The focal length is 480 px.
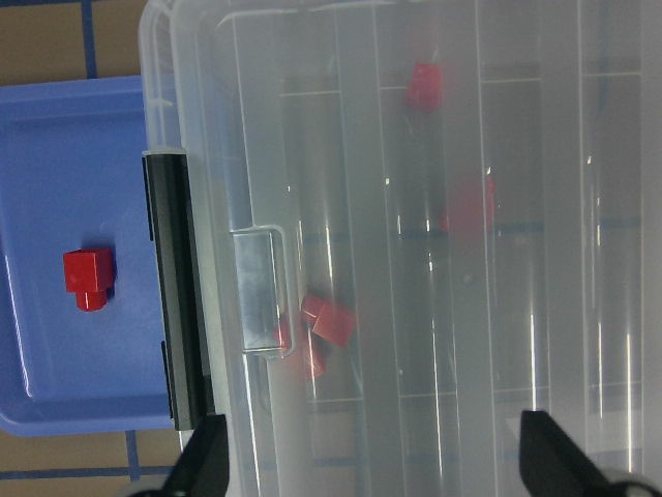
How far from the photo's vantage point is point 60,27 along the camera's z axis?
44.7 centimetres

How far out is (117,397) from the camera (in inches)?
19.22

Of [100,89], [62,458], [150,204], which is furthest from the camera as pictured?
[62,458]

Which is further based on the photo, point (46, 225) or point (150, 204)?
point (46, 225)

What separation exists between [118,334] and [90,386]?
2.49 inches

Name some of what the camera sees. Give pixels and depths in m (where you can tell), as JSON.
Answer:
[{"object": "blue tray", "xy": [63, 155], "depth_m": 0.460}, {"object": "small red block", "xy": [87, 275], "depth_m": 0.445}, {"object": "box", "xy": [580, 105]}]

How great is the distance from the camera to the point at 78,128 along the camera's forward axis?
45.7 cm

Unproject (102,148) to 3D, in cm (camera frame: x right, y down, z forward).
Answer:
(-22.1, -9.7, 45.9)

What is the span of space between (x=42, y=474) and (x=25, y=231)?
0.258 meters

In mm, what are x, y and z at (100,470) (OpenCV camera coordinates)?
(-245, 231, 502)

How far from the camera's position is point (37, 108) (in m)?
0.441

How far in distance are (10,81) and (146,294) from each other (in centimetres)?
23.8

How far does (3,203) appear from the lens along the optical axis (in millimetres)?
466

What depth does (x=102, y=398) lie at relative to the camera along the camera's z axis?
0.488 m

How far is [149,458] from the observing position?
1.639ft

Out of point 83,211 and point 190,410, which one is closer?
point 190,410

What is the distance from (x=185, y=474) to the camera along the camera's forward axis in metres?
0.112

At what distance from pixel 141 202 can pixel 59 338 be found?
163 mm
